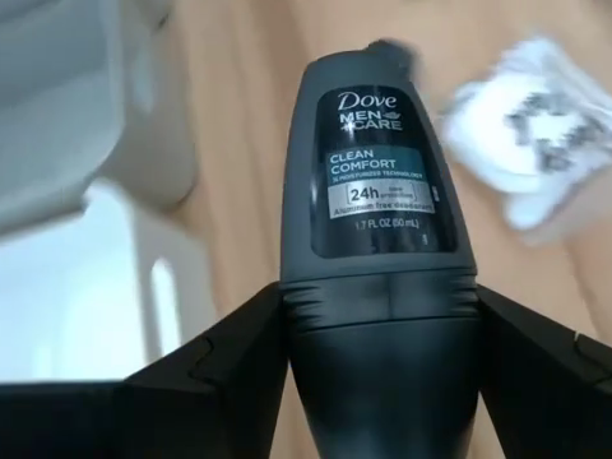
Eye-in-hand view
Q1. What's the depth of point [522, 222] in this frame?
A1. Looks like 20.7 centimeters.

Q2. Is point [310, 341] further away from the camera than point [537, 140]? Yes or no?
A2. No

Q3. Range to point [455, 221]?
A3. Estimated at 9.4 centimeters.

Q4. Distance of point [355, 440] from the lens?
A4. I'd say 8.1 centimeters.

Q5. How far into the scene is point [365, 151], counting from the camera?
A5. Looks like 9.6 centimeters.

Q6. For this image, determine the depth of point [460, 281].
A6. 8.6 centimeters.

